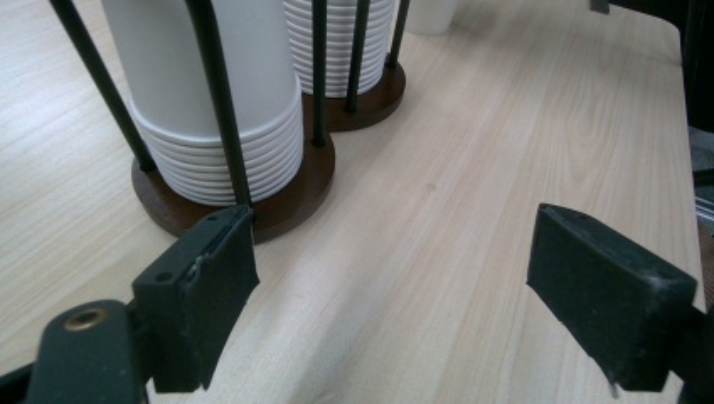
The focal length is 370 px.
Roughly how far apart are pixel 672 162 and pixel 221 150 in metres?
0.30

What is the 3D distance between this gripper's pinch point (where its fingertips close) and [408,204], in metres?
0.10

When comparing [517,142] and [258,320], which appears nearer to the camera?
[258,320]

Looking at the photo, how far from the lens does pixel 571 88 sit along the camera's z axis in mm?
306

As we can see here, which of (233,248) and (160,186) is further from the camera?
(160,186)

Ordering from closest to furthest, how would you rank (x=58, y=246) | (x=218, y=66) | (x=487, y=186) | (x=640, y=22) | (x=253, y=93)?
1. (x=218, y=66)
2. (x=253, y=93)
3. (x=58, y=246)
4. (x=487, y=186)
5. (x=640, y=22)

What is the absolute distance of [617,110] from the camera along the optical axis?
292 millimetres

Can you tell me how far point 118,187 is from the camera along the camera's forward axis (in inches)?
7.59

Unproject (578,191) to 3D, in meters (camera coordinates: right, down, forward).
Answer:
(0.139, -0.007, 0.229)

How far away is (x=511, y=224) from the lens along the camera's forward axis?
20.6cm

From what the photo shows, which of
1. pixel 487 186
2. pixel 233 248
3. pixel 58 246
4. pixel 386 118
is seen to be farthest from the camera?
pixel 386 118

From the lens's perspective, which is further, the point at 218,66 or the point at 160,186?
the point at 160,186

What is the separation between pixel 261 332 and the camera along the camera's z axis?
6.07 inches

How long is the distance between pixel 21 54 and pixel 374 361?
313 millimetres

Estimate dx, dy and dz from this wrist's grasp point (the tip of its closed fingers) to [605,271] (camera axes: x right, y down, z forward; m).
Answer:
(0.039, 0.006, -0.042)

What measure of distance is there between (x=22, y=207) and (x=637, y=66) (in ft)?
1.57

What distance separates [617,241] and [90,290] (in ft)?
0.63

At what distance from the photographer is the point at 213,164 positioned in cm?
15.5

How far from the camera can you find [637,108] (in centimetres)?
29.7

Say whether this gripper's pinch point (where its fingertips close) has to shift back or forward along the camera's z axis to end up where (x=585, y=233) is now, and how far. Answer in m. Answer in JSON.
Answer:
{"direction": "back", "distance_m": 0.034}

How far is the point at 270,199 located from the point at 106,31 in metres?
0.23

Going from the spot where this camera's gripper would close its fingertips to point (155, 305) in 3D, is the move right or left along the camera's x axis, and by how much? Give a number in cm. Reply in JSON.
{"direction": "left", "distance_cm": 4.5}

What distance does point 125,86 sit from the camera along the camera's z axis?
0.806 ft

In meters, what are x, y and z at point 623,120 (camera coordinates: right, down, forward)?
(0.209, -0.064, 0.284)

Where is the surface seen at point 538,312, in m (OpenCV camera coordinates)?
(0.086, 0.053, 0.174)

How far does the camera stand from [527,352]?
16.1cm

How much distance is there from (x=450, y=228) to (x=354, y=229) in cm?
5.3
